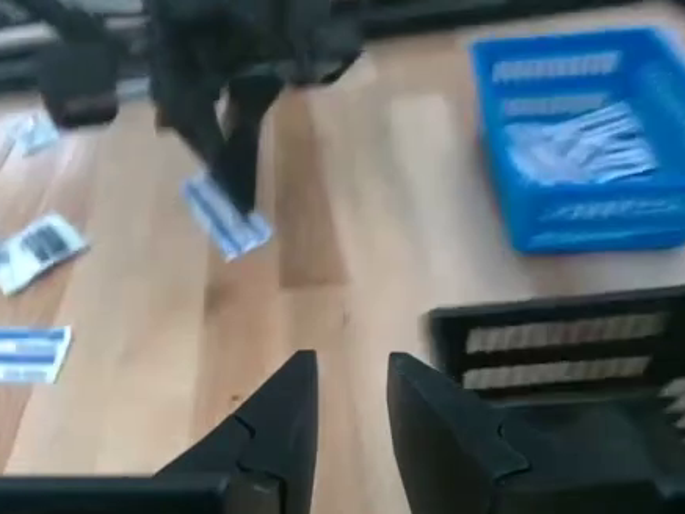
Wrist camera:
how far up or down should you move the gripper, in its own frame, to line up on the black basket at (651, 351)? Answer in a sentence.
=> The up/down offset of the black basket at (651, 351) from the tool axis, in the tool frame, is 4.2 cm down.
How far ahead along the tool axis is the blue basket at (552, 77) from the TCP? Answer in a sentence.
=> For the fingertips to be even with the blue basket at (552, 77), the arm must advance 26.8 cm.
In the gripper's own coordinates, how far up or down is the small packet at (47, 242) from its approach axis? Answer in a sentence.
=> The up/down offset of the small packet at (47, 242) from the tool axis, in the gripper's own frame, is 3.7 cm down.
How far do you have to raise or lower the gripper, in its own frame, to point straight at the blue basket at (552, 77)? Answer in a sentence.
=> The TCP, moving up or down in the tool frame to center on the blue basket at (552, 77), needs to go 6.5 cm up.
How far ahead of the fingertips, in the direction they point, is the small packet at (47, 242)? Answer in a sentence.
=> For the fingertips to be even with the small packet at (47, 242), the arm must advance 22.7 cm.
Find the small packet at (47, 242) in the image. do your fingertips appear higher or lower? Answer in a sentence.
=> In the image, the fingertips appear lower than the small packet at (47, 242).
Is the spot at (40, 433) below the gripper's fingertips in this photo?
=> Yes.
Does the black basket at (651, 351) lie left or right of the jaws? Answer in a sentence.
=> Compared with the jaws, the black basket at (651, 351) is off to the right.
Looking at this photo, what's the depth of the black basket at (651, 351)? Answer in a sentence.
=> The picture puts the black basket at (651, 351) at a depth of 20.4 cm.
